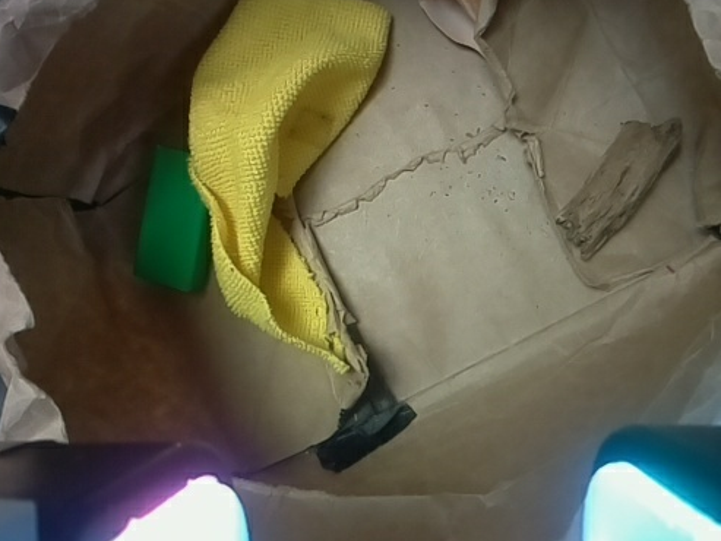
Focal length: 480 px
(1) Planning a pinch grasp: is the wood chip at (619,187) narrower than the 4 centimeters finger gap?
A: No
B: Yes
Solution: B: Yes
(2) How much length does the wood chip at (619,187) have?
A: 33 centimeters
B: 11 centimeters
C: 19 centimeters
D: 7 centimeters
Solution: D: 7 centimeters
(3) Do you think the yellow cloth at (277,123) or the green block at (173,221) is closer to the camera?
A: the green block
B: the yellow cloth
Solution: B: the yellow cloth
